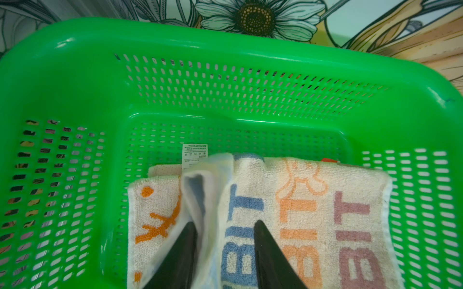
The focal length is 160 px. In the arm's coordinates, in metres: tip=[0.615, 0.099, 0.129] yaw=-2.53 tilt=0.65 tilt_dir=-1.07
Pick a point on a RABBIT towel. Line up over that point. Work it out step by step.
RABBIT towel: pixel (313, 212)
Where the gripper would land: (218, 209)
Error right in the picture ≈ 0.101 m
Error up in the picture ≈ -0.009 m
Picture right, in the arm's axes = (cos(yaw), sin(yaw)) = (cos(-2.53), sin(-2.53)) = (-0.819, -0.574)
Picture up, in the arm's axes = (-sin(yaw), cos(yaw)) = (0.574, -0.819)
Move = error right × picture right + error up × picture up = 0.101 × (-0.819, -0.574) + (-0.009) × (0.574, -0.819) = (-0.088, -0.051) m
Goal = tip + move = (0.615, 0.099) + (-0.088, -0.051) = (0.527, 0.048) m
Distance to move = √((-0.088)² + (-0.051)²) = 0.102 m
Lined up already (within 0.02 m)? 0.102 ≥ 0.02, so no
